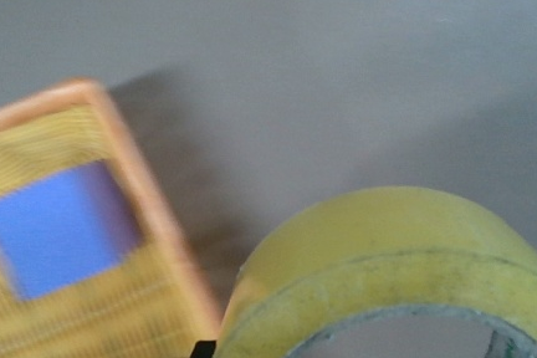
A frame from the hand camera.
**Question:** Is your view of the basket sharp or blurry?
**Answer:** Blurry

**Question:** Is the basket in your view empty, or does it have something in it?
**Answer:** It has a blue object in it.

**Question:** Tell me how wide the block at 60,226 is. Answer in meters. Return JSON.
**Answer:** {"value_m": 0.075}

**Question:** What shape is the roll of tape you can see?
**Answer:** A round ring

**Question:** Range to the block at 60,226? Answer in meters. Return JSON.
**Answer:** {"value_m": 0.269}

